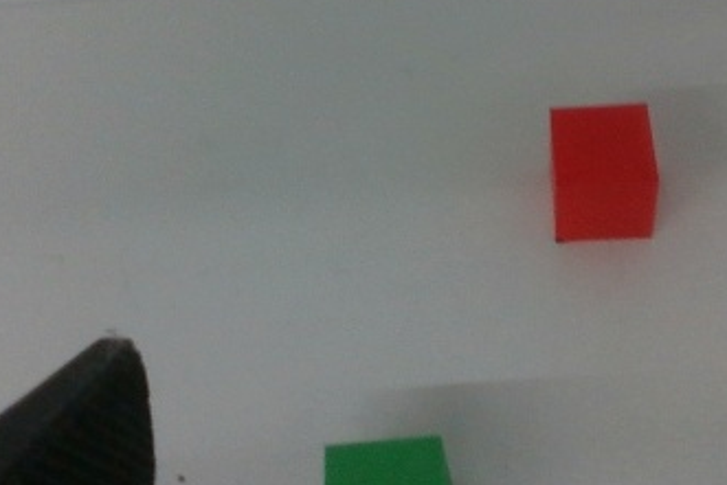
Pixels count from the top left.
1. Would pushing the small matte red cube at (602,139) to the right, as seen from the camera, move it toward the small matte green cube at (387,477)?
no
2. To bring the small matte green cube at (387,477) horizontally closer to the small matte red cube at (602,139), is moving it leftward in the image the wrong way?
yes
